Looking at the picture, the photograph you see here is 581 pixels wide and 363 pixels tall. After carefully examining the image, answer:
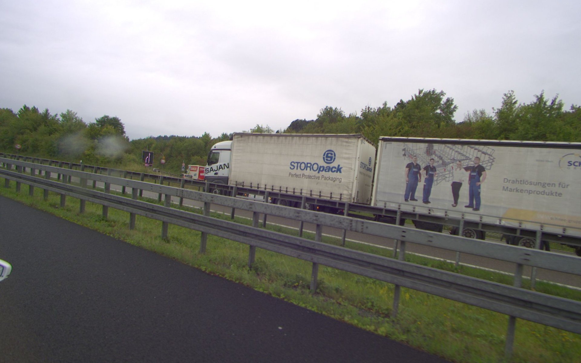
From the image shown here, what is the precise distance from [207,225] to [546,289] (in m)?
6.70

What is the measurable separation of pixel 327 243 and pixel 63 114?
89.6 m

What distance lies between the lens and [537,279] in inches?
235

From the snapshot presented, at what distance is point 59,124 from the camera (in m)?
59.9

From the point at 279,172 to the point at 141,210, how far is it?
31.4 feet

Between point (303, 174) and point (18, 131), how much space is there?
7676cm

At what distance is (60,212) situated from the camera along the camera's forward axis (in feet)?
27.4

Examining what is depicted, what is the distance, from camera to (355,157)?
1382 cm

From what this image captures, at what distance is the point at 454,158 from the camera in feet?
38.7

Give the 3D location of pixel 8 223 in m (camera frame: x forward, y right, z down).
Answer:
(6.50, -6.18, 0.70)

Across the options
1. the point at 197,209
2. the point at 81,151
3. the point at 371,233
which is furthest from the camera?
the point at 81,151

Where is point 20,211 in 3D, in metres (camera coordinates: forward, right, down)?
(7.89, -7.17, 0.55)

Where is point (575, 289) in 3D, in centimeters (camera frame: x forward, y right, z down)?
(600, 569, 192)

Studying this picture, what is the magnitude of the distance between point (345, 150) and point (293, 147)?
2861 millimetres

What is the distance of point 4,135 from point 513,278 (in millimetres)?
90391

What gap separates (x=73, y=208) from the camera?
32.2ft

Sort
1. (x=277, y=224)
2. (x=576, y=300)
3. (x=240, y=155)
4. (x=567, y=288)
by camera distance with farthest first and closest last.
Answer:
(x=240, y=155) → (x=277, y=224) → (x=567, y=288) → (x=576, y=300)

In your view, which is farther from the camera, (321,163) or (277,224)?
(321,163)

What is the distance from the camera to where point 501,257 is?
3.47 meters

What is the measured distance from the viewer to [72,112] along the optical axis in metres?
74.9

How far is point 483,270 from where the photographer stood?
6.77 meters

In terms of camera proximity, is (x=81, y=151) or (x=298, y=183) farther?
(x=81, y=151)

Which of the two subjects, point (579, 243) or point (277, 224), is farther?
point (277, 224)
